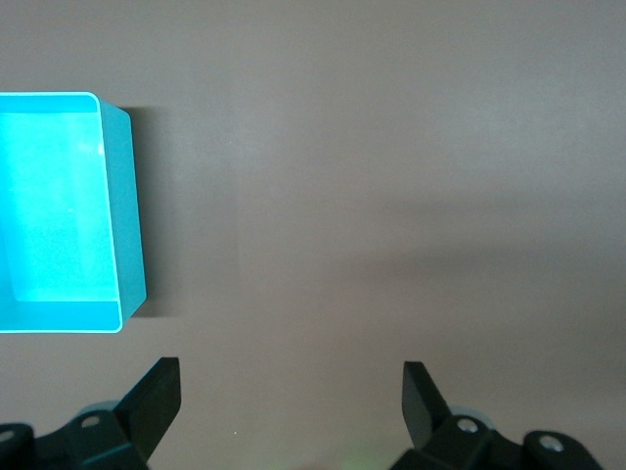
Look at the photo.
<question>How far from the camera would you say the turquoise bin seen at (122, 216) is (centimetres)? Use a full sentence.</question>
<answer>The camera sees the turquoise bin seen at (122, 216) at a depth of 54.4 cm.</answer>
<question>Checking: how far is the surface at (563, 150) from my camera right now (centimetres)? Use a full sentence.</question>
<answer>The camera is separated from the surface at (563, 150) by 57.8 cm.</answer>
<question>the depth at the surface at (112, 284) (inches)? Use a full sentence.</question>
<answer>The surface at (112, 284) is at a depth of 24.4 in.</answer>
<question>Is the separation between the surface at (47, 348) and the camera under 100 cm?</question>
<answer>Yes</answer>
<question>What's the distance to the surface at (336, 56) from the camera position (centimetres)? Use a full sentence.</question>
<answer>The surface at (336, 56) lies at roughly 55.3 cm from the camera.</answer>
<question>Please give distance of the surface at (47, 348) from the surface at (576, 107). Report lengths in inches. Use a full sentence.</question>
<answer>The vector from the surface at (47, 348) to the surface at (576, 107) has a length of 36.8 in.</answer>
